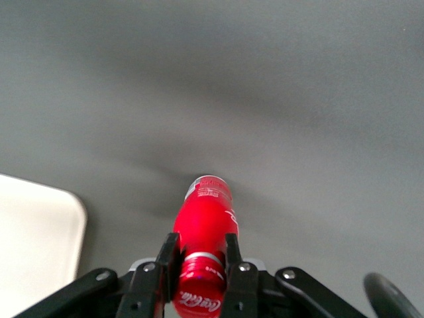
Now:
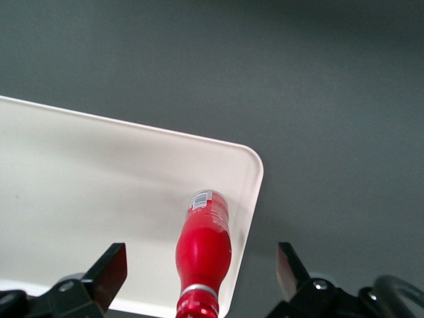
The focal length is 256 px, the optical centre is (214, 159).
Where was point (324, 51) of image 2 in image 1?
[131, 111]
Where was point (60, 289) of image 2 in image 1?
on the gripper
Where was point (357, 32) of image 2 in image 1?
[162, 94]
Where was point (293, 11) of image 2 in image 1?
[99, 73]
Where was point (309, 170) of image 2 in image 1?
[126, 225]
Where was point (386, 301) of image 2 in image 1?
on the gripper
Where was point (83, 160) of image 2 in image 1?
out of view
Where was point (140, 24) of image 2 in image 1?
out of view
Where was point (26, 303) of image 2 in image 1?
on the gripper
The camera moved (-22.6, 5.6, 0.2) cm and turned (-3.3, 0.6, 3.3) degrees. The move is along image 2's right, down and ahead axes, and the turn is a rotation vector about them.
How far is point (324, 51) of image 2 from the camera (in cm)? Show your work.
In image 1: (131, 111)
Lens distortion: small
Corrected for the turn = (131, 111) rotated by (3.3, -0.6, -3.3) degrees = (124, 100)
Disparity in x = 124 - 324 = -200 px
Pixels from centre = 124 - 214 = -90 px
Depth = (focal length * move right - pixels from centre * move ahead) / disparity = (256 * (-22.6) - (-90) * 0.2) / (-200) = (-5785.6 - (-18)) / (-200) = -5767.6 / (-200) = 28.8 cm
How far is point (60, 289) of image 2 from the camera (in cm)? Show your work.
In image 1: it moves with the camera, so can't triangulate
Depth: about 9.4 cm
